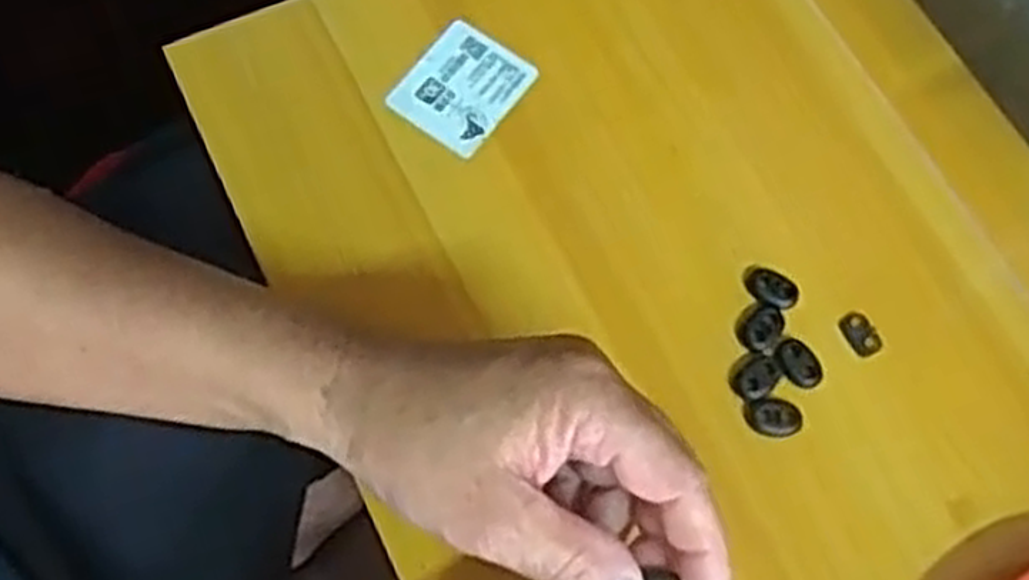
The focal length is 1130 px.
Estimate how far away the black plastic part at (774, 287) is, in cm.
48.7
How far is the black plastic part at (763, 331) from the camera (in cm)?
47.8
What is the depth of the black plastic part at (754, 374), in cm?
47.0
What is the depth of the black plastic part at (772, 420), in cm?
46.3
